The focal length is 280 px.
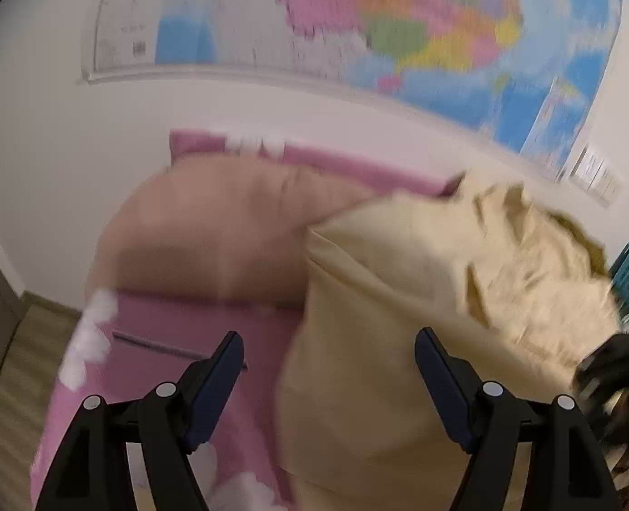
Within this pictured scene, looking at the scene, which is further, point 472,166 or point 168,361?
point 472,166

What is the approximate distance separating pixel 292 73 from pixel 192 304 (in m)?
0.323

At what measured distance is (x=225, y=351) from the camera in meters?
0.097

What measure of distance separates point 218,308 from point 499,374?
0.627ft

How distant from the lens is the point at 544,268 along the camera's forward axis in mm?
351

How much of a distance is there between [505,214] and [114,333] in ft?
1.863

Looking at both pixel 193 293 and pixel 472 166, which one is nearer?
pixel 193 293

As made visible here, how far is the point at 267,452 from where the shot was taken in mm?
133

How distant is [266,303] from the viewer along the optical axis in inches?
8.58

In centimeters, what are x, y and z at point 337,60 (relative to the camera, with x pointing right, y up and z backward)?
(2.8, 26.7, -31.4)

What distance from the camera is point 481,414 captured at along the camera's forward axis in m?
0.061

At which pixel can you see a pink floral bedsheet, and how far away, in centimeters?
[168,325], 18.1 centimeters

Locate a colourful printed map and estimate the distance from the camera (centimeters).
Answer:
(395,25), 27.1 centimeters

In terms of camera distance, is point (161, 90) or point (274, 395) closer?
point (274, 395)

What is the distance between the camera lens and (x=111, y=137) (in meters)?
0.366

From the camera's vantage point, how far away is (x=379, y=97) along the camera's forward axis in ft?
1.151

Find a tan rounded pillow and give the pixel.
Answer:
[218, 230]

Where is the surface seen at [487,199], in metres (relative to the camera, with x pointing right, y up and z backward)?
(0.312, 0.102, -0.430)

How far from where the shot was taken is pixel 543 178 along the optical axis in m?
0.413

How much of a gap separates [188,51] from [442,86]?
374 mm
